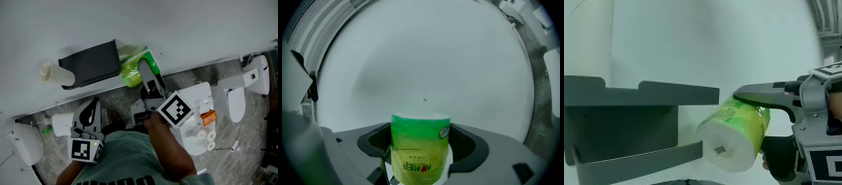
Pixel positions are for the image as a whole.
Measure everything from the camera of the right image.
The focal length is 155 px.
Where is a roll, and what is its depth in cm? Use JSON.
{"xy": [730, 134], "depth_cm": 19.8}
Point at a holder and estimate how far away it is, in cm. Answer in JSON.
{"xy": [629, 127], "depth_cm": 20.3}
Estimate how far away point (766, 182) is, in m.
0.509
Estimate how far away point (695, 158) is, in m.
0.175
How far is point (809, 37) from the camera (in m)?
1.029
